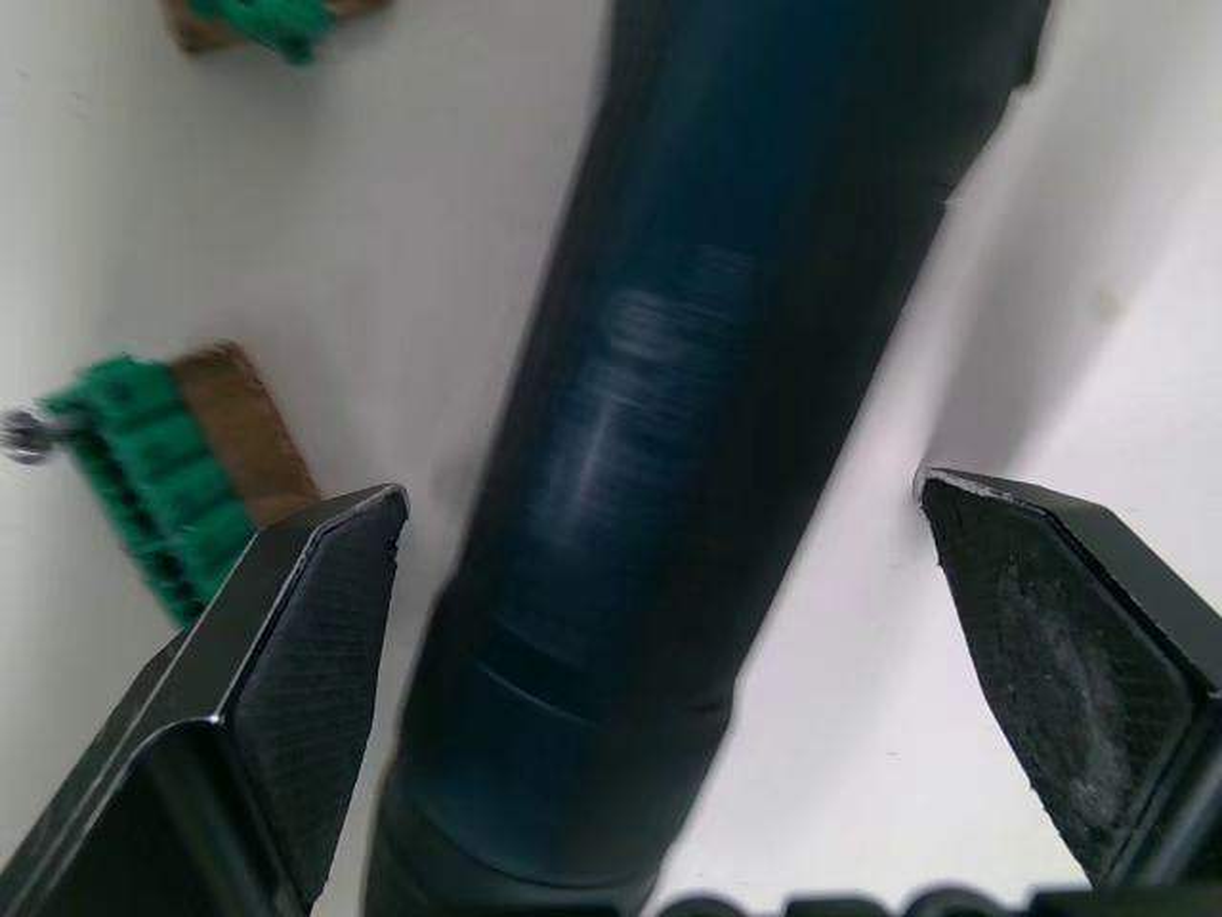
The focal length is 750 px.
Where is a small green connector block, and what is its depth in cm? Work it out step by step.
Position in the image: (138, 444)
Endpoints: (108, 514), (211, 456)
Size in the image = √((211 − 108)² + (514 − 456)²) = 118 px
Physical size ≈ 1.5 cm
Depth = focal length × physical size / size in the image = 750 × 1.5 / 118 = 9.5 cm
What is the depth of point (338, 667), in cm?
7.7
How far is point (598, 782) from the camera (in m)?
0.082
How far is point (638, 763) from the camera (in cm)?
8.3
